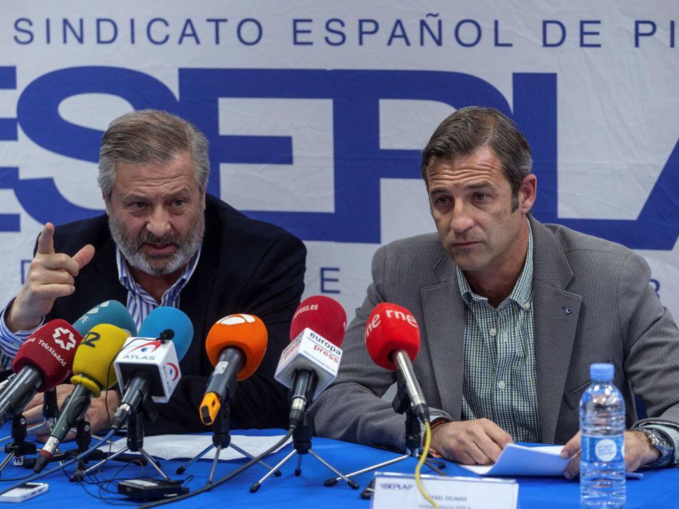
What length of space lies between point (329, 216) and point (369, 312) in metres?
1.45

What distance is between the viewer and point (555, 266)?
238 inches

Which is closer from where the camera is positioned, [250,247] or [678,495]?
[678,495]

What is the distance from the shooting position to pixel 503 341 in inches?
237

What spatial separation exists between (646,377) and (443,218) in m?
0.84

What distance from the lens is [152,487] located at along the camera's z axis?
4236 mm

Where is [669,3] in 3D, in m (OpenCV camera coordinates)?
(1.29, -0.98, 7.02)

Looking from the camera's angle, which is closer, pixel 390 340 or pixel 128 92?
pixel 390 340

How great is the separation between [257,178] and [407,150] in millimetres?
694

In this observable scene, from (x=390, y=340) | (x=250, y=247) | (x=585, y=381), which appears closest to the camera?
(x=390, y=340)

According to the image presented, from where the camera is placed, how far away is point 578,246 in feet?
20.2

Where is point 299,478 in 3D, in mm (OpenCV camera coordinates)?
(-103, 575, 4601)

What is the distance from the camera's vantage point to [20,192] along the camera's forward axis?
8069 millimetres

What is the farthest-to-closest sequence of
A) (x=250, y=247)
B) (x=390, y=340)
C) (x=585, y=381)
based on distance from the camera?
(x=250, y=247)
(x=585, y=381)
(x=390, y=340)

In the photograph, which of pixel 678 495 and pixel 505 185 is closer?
pixel 678 495

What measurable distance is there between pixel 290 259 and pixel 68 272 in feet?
4.65

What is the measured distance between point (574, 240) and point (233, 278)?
1321 mm

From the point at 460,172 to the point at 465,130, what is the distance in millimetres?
196

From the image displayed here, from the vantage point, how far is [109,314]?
194 inches

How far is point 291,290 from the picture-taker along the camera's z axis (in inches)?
265

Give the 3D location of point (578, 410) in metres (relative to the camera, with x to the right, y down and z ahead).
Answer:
(0.78, 0.51, 5.84)

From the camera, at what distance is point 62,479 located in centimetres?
460

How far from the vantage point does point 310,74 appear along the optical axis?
760 cm
